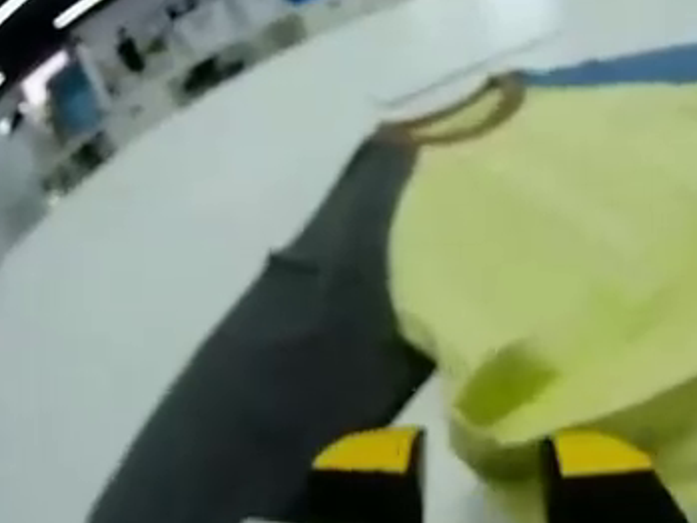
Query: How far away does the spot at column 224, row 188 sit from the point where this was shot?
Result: 16.0 inches.
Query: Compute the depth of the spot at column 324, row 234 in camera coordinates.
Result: 10.8 inches.
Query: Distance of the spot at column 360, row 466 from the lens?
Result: 3.4 inches.
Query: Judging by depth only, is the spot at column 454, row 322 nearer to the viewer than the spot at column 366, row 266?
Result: Yes.
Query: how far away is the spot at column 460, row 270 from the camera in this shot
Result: 7.8 inches.
